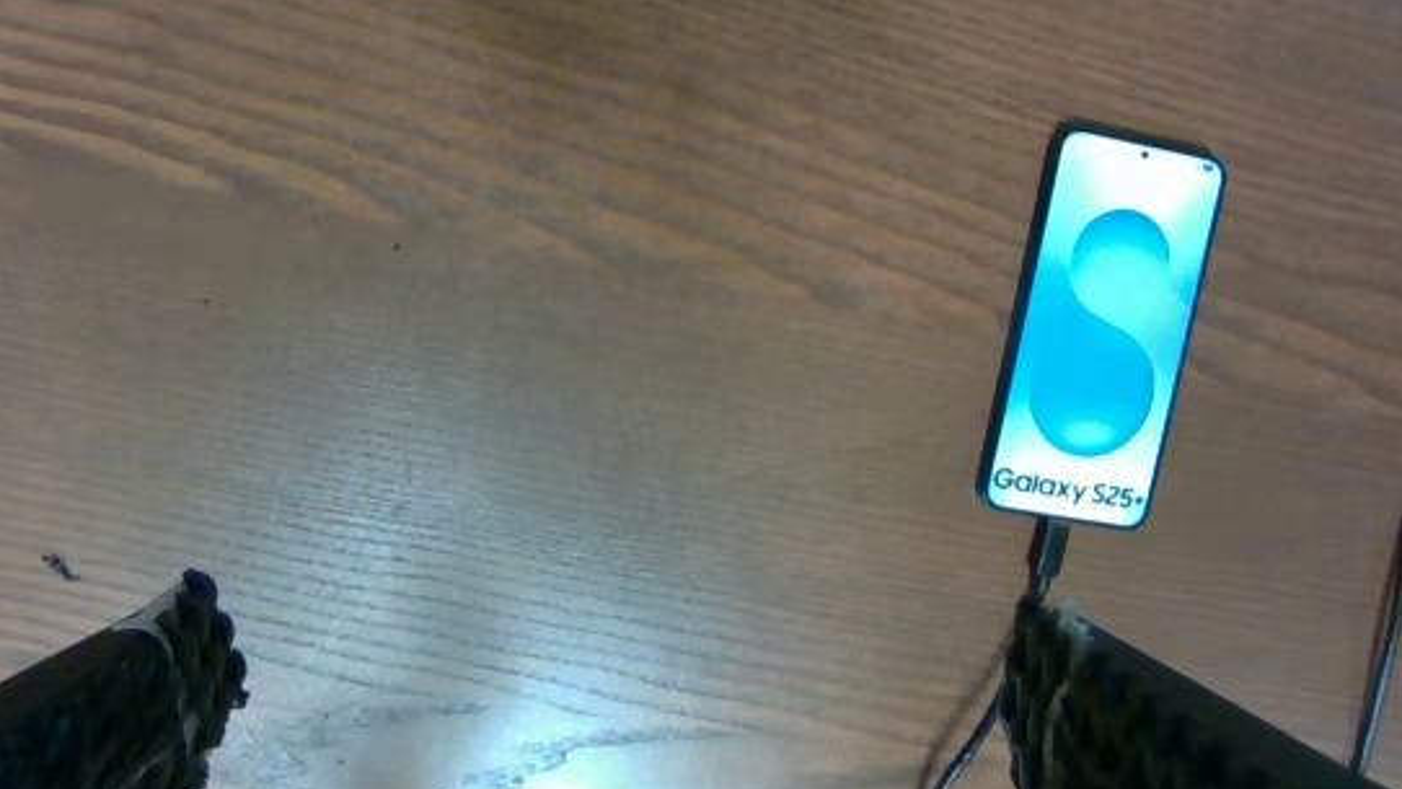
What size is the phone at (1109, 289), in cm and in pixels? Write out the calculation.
Physical span ≈ 15.8 cm
Edge pixels: (1060, 517), (1143, 135)
Span in the image = √((1143 − 1060)² + (517 − 135)²) = 391 px
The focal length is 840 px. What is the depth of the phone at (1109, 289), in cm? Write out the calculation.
Depth = focal length × physical span / span in the image = 840 × 15.8 / 391 = 33.9 cm
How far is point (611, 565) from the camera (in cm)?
33.4
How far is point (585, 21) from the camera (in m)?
0.312
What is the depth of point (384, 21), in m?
0.303
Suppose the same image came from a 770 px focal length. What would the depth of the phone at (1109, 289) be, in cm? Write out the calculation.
Depth = focal length × physical span / span in the image = 770 × 15.8 / 391 = 31.1 cm
